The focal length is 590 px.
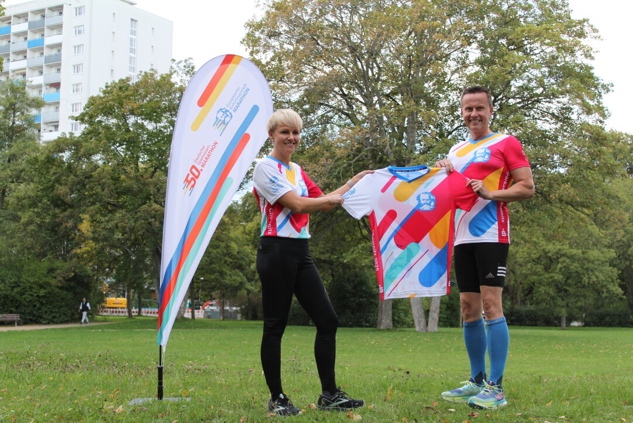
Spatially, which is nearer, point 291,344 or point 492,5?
point 291,344

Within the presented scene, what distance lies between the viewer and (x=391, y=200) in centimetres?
545

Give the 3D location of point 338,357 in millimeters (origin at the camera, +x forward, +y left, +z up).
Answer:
(13906, -518, -3438)

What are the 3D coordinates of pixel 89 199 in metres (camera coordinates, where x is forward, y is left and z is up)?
(31.23, 11.99, 0.65)

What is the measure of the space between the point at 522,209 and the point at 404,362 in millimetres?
12834

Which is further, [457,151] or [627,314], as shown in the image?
[627,314]

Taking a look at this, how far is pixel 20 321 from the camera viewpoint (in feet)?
111

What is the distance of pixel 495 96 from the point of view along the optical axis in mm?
24188

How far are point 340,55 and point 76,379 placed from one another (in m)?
19.6

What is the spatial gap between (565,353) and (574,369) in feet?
20.2

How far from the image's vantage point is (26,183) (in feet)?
119

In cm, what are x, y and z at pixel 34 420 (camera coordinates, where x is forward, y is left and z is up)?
(446, 213, -158)

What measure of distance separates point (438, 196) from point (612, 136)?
2216 centimetres

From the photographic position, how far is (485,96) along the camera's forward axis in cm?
515

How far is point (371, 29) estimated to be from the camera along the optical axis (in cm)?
2327

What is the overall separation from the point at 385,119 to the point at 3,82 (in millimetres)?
30171

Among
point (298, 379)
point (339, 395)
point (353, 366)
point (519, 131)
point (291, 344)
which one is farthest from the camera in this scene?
point (519, 131)

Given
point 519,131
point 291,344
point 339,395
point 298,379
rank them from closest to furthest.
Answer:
1. point 339,395
2. point 298,379
3. point 291,344
4. point 519,131

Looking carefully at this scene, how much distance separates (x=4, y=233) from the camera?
119 ft

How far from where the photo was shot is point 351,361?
12.8 m

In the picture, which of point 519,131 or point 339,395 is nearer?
point 339,395

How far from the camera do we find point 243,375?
7.62 meters

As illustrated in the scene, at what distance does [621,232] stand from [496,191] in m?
35.8
